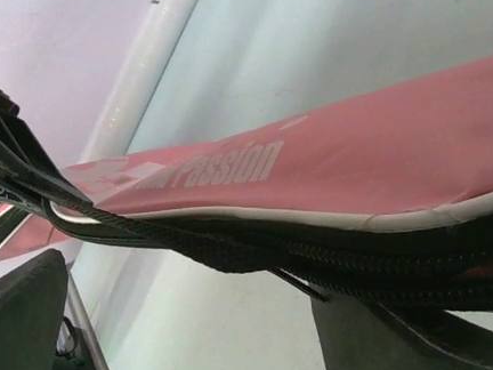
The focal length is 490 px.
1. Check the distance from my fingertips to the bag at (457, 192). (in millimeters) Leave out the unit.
80
